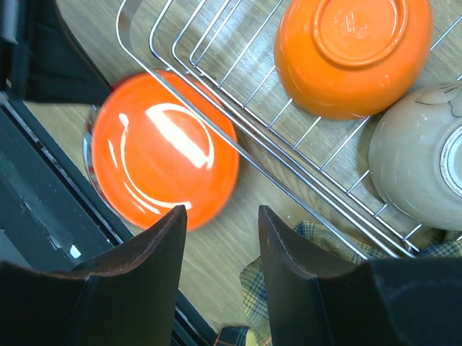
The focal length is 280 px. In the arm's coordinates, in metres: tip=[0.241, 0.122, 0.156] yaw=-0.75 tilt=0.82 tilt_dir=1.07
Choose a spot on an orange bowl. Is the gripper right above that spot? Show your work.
Orange bowl: pixel (350, 55)
Going straight down, the gripper lands at: (263, 181)
Offset right in the picture: about 0.069 m
Offset up in the picture: about 0.093 m
Picture right, in the arm's axes = (cos(yaw), sin(yaw)) = (cos(-0.75), sin(-0.75)) = (0.732, -0.682)
Picture up, in the arm's axes = (-sin(yaw), cos(yaw)) = (0.682, 0.732)
Move = offset right * picture right + offset up * picture up = 0.069 * (0.732, -0.682) + 0.093 * (0.682, 0.732) = (0.114, 0.021) m
Goal = tip + move = (0.241, 0.122) + (0.114, 0.021) = (0.355, 0.143) m
Length of the move = sqrt(0.114^2 + 0.021^2) = 0.116 m
Lined up (within 0.02 m)? 0.116 >= 0.02, so no
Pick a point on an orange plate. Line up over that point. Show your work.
Orange plate: pixel (159, 160)
Going straight down, the gripper lands at: (263, 181)
Offset right in the picture: about -0.093 m
Offset up in the picture: about 0.023 m
Picture right, in the arm's axes = (cos(yaw), sin(yaw)) = (cos(-0.75), sin(-0.75)) = (0.732, -0.682)
Picture up, in the arm's axes = (-sin(yaw), cos(yaw)) = (0.682, 0.732)
Move = offset right * picture right + offset up * picture up = -0.093 * (0.732, -0.682) + 0.023 * (0.682, 0.732) = (-0.052, 0.080) m
Goal = tip + move = (0.241, 0.122) + (-0.052, 0.080) = (0.189, 0.202) m
Length of the move = sqrt((-0.052)^2 + 0.080^2) = 0.095 m
Lined up before the move (within 0.02 m)? 0.095 >= 0.02, so no
